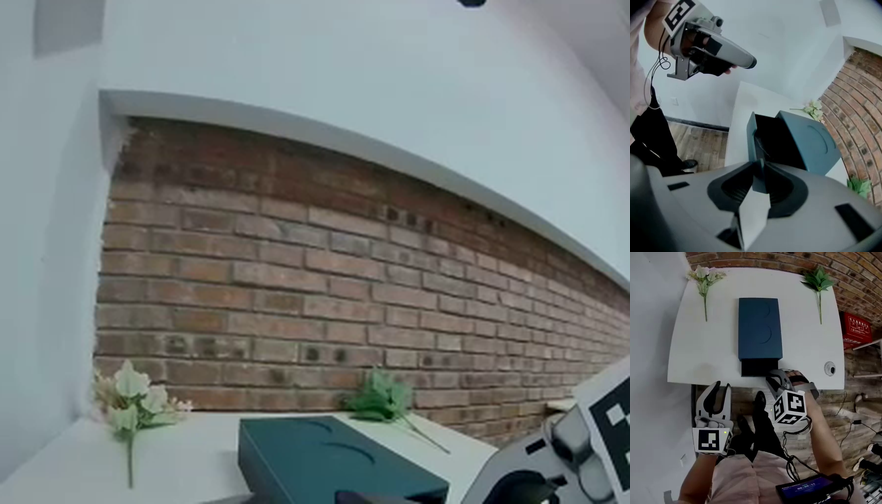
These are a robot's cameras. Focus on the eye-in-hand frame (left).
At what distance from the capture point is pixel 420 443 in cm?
46.2

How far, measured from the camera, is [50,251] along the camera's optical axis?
402mm

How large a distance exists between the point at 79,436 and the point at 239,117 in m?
0.707

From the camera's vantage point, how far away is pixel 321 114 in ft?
2.250

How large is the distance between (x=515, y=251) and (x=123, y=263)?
1288 mm

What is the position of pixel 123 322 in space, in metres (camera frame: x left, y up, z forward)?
(0.417, -0.129, 0.562)

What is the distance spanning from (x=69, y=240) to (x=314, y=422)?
54.2 centimetres

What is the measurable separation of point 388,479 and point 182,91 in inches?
29.10

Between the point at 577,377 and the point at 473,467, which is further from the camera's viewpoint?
the point at 577,377

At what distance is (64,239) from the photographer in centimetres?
44.9

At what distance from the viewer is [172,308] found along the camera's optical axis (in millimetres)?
607

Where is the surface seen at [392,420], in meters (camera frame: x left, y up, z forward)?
(-0.189, -0.381, 0.600)

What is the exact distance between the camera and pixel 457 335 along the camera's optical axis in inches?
34.33

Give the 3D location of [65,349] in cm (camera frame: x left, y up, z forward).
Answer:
(46.1, -14.8, 42.5)

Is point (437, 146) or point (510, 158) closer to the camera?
point (437, 146)

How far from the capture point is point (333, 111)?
69.9 cm

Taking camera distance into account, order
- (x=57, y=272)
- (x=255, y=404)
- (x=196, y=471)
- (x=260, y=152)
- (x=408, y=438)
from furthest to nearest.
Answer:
(x=260, y=152) > (x=255, y=404) > (x=408, y=438) > (x=57, y=272) > (x=196, y=471)

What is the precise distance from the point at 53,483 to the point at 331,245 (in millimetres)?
730

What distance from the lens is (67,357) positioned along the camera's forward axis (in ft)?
1.400

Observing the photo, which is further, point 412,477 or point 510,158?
point 510,158

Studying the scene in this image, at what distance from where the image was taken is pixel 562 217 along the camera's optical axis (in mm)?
1024

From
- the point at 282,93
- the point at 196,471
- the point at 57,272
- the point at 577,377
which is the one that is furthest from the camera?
the point at 577,377

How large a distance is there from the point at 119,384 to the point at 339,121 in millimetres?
709
